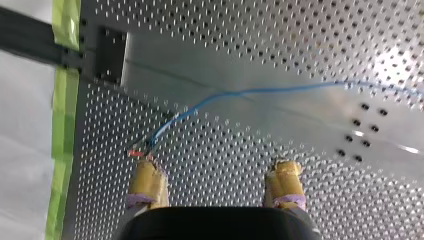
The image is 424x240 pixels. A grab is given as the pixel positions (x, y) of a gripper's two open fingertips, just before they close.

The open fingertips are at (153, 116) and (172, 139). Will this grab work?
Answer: Yes

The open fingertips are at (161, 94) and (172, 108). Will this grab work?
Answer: No

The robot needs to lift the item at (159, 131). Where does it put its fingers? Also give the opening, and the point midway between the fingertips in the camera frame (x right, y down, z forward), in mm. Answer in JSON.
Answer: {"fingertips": [[158, 121], [167, 135]], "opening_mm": 28, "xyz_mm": [-84, 0, 509]}

